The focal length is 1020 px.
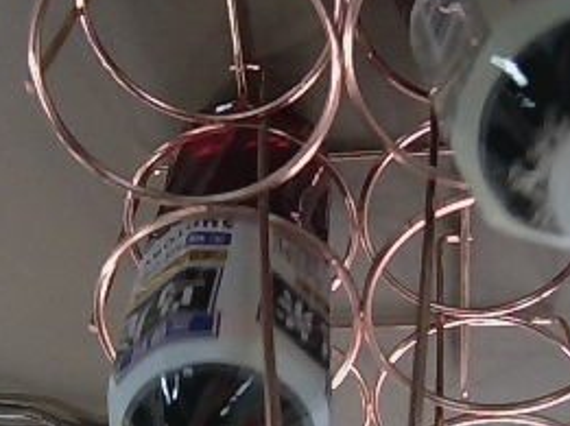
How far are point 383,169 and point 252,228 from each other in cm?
10.1

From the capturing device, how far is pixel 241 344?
0.957ft

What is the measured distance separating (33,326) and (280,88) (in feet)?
0.572

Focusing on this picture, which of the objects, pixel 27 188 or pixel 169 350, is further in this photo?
pixel 27 188

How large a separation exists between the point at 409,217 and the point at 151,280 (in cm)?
15.1

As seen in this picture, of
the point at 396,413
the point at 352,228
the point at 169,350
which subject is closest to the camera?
the point at 169,350

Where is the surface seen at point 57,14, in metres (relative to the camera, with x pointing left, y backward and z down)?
(0.090, -0.406, -0.078)

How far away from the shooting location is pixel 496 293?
461 millimetres

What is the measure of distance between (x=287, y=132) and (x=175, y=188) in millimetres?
55

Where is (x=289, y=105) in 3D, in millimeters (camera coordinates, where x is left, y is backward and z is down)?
(-2, -416, -43)

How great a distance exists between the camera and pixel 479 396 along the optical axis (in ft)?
1.618

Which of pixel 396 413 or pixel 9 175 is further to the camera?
pixel 396 413

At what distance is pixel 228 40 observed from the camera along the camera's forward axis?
0.406m

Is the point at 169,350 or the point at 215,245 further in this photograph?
the point at 215,245

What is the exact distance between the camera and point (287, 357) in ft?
0.976

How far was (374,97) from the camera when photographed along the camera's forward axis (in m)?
0.415

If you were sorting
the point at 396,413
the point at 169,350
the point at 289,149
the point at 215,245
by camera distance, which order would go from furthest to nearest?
the point at 396,413, the point at 289,149, the point at 215,245, the point at 169,350

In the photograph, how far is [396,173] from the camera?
17.04 inches

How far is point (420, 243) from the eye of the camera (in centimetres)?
45.0

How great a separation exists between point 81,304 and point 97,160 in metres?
0.079

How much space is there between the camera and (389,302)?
46.9 cm

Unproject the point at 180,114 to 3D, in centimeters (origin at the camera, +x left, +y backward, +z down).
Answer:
(4.3, -41.7, -4.0)

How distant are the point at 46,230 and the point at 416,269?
0.167m
